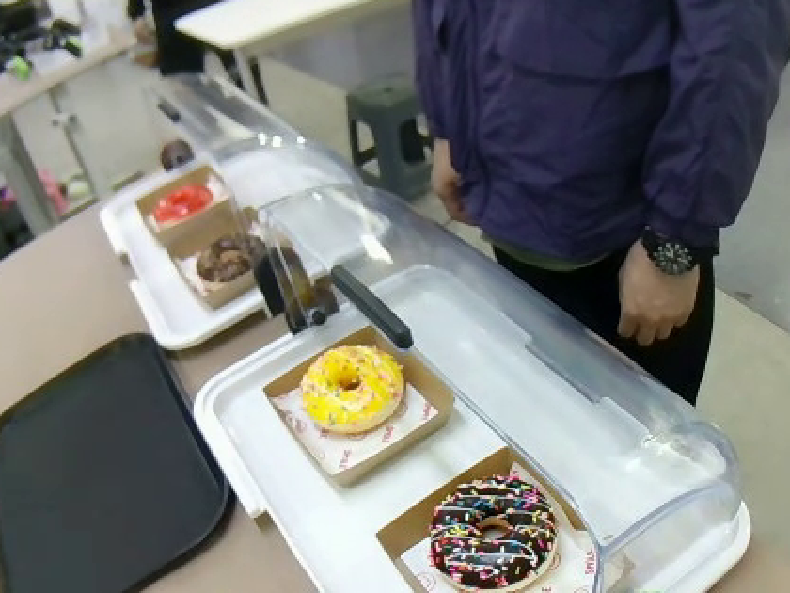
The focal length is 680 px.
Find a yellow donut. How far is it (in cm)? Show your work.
Location: (352, 390)
Opposite edges: (301, 390), (403, 390)
Size in pixels = 403 − 301 = 102 px
True size ≈ 9.5 cm
Distance from the camera = focal length × true size / size in pixels = 680 × 9.5 / 102 = 63.3 cm
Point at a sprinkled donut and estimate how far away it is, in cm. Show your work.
Location: (493, 537)
Opposite edges: (431, 534), (555, 534)
Size in pixels = 555 − 431 = 124 px
True size ≈ 9.0 cm
Distance from the camera = focal length × true size / size in pixels = 680 × 9.0 / 124 = 49.4 cm
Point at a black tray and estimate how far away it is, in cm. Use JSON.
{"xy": [104, 490], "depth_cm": 60.2}
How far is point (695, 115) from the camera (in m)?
0.57
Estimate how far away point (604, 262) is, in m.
0.81
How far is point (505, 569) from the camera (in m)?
0.47
